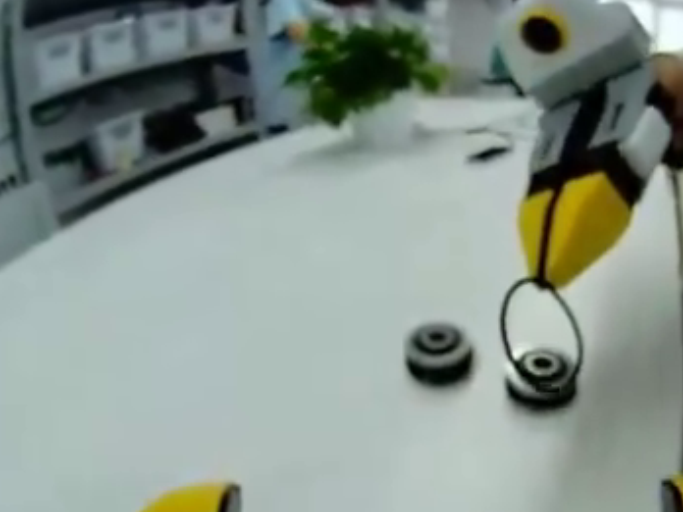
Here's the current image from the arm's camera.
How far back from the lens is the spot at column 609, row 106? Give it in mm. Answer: It's roughly 163 millimeters from the lens.
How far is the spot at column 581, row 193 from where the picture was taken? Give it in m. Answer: About 0.142 meters.
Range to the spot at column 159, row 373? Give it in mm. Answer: The depth is 301 millimeters.
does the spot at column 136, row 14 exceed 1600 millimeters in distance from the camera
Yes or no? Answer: yes
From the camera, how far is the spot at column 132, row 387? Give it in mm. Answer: Estimated at 290 millimeters.
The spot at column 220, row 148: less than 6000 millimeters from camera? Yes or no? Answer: yes
